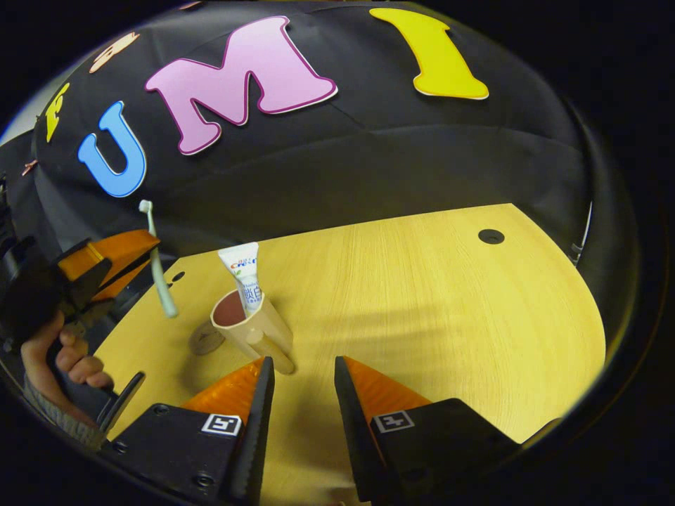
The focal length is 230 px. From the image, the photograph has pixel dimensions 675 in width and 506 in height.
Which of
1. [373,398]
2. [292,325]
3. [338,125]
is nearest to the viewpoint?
[373,398]

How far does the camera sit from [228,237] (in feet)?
1.994

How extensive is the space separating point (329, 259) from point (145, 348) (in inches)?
18.77

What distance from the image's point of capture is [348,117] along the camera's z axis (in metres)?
0.342

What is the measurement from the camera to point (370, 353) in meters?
0.241

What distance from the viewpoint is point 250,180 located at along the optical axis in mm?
453

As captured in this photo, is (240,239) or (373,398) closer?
(373,398)

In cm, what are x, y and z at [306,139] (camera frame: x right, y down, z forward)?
(-5.0, -24.7, 37.9)

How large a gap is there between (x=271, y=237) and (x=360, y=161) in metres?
0.333

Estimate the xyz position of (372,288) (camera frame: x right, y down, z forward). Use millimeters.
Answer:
(55, 61, 343)

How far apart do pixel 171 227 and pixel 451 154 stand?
2.626 ft

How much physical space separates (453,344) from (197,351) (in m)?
0.391

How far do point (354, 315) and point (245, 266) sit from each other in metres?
0.168

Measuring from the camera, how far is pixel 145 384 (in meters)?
0.225

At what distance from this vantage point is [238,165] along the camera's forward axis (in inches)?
16.51

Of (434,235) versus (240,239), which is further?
(240,239)

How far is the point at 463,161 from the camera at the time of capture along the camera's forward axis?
0.386m

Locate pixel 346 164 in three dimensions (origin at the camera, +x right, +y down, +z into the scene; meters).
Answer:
(0.023, -0.201, 0.420)

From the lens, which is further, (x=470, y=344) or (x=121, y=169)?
(x=121, y=169)

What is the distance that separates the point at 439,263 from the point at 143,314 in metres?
0.762

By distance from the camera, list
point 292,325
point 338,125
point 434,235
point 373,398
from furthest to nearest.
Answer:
point 434,235 → point 338,125 → point 292,325 → point 373,398

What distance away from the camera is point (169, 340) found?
33.5cm

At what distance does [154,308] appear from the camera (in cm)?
47.4
